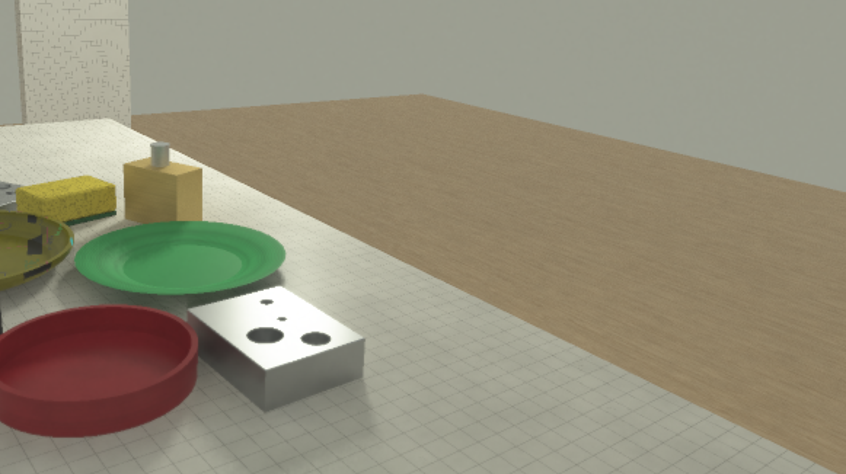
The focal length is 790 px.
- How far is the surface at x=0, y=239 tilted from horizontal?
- about 2 degrees
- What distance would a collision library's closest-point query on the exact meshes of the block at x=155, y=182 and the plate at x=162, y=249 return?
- about 9 millimeters
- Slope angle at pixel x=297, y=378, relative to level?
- about 90 degrees
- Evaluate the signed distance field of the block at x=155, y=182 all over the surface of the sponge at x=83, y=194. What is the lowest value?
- about 16 millimeters
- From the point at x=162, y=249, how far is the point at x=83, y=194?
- about 137 millimeters
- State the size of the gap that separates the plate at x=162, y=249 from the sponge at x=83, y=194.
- about 83 millimeters
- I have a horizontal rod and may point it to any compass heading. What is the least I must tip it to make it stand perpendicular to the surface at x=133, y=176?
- about 0 degrees
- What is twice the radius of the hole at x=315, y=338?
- about 23 millimeters
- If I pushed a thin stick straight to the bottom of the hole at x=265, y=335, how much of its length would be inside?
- about 13 millimeters
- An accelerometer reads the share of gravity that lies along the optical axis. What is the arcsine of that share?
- about 19 degrees
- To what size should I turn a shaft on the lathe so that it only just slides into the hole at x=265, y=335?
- about 28 millimeters
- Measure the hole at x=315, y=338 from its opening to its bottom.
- about 5 millimeters
